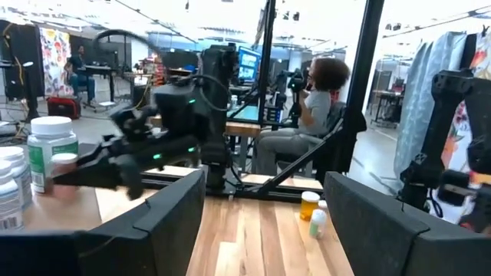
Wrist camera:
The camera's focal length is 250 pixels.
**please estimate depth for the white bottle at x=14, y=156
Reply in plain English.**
The distance from the camera to the white bottle at x=14, y=156 comes out to 324 millimeters.

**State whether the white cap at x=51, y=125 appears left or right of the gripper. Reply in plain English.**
Relative to the end effector, the white cap at x=51, y=125 falls on the left.

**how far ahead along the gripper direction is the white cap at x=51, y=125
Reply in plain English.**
Along the tool axis, the white cap at x=51, y=125 sits beyond the tool tip by 257 millimeters.

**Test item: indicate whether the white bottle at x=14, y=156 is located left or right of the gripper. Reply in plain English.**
Relative to my fingers, the white bottle at x=14, y=156 is on my left.

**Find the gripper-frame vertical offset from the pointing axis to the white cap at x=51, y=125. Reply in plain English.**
The up/down move of the end effector in its own frame that lines it up with the white cap at x=51, y=125 is 50 millimeters down.

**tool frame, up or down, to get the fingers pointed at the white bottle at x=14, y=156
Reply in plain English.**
In gripper coordinates, the vertical direction toward the white bottle at x=14, y=156 is down.

